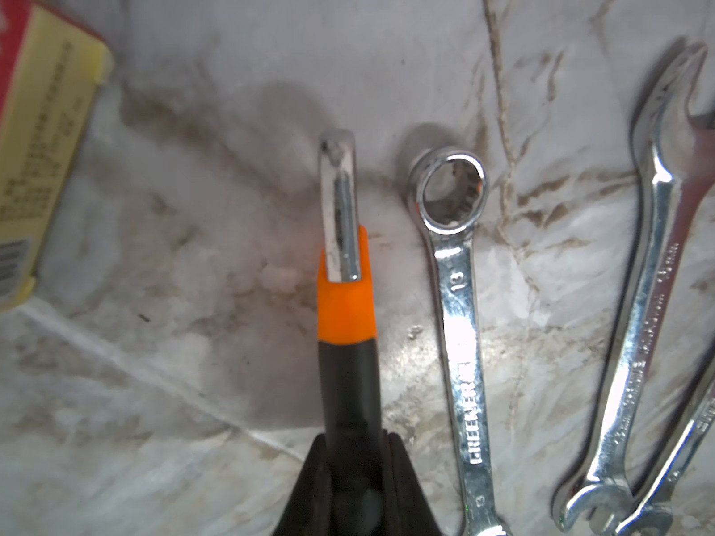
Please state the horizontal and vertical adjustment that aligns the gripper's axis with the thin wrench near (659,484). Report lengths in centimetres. right by 13.4 centimetres, down by 4.8 centimetres
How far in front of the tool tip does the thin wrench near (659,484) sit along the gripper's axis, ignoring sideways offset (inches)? 0.7 inches
